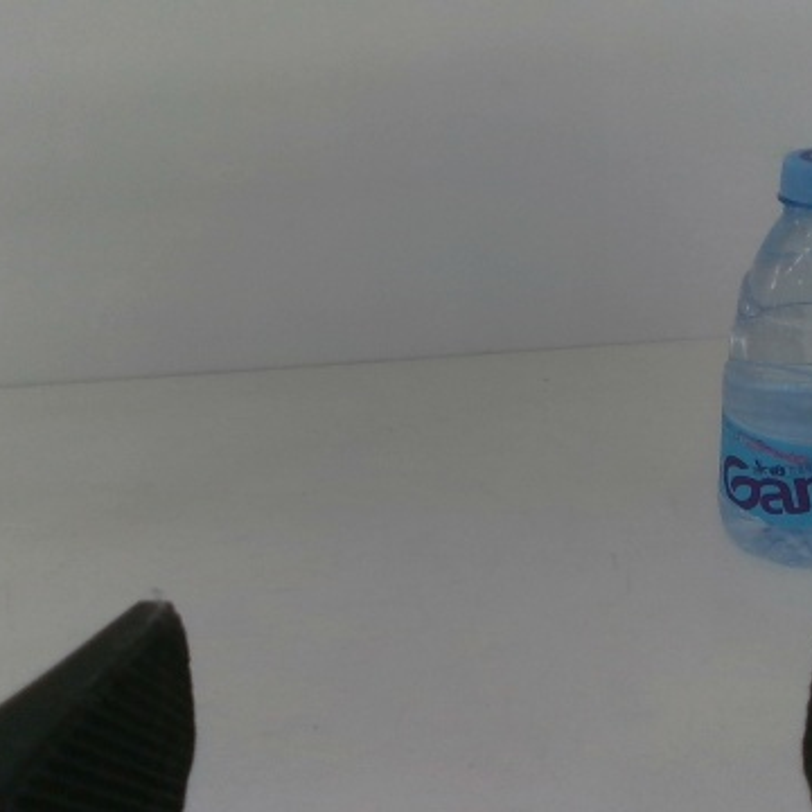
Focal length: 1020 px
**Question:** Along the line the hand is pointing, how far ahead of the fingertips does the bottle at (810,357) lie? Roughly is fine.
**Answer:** 263 mm forward.

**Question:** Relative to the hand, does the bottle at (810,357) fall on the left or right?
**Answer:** I'm going with right.

